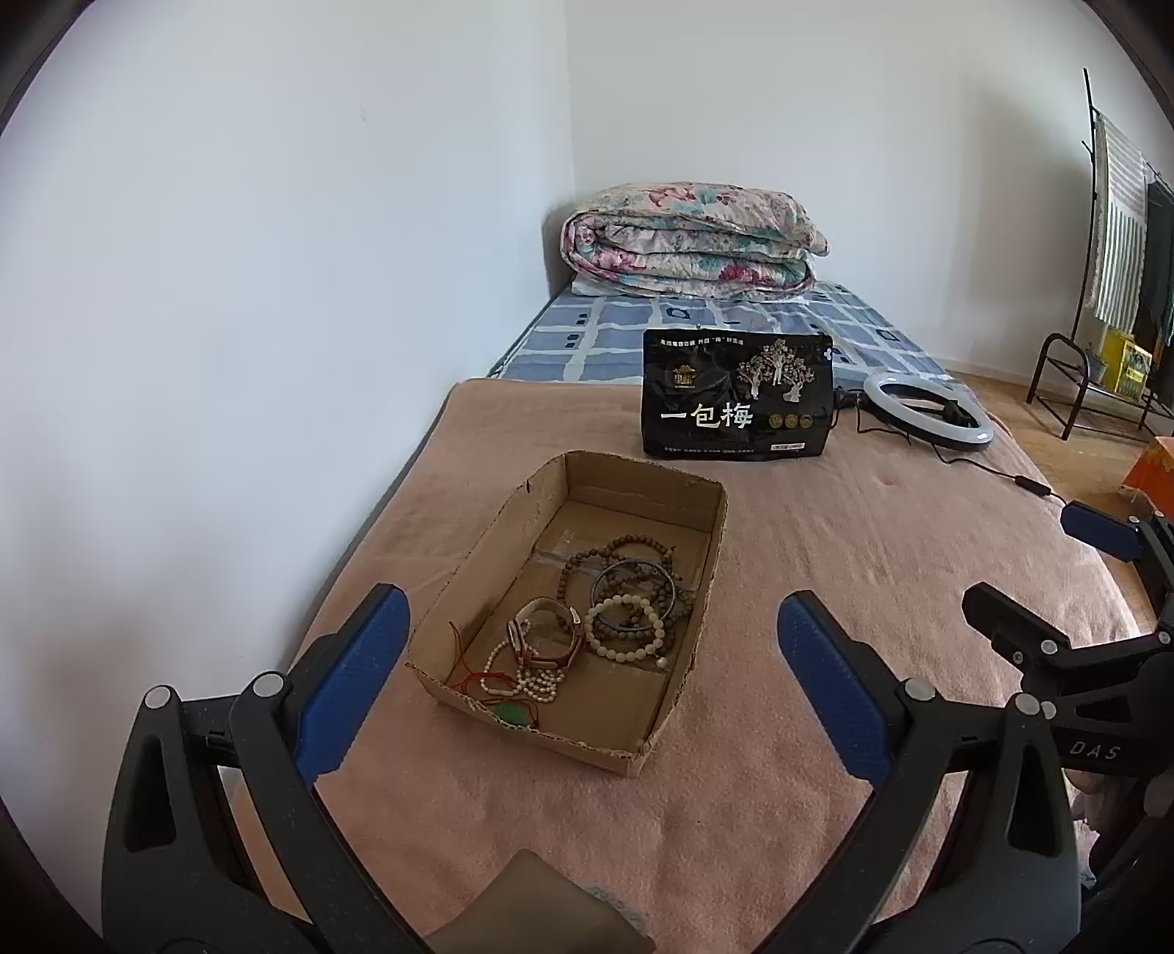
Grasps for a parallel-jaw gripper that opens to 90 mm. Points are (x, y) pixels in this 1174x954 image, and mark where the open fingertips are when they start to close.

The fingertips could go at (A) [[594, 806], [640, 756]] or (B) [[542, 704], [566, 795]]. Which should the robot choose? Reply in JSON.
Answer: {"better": "B", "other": "finger_hits_object"}

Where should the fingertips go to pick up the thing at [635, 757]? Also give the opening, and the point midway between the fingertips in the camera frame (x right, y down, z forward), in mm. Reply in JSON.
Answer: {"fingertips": [[573, 730], [583, 782]], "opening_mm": 36, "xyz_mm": [-6, 177, 233]}

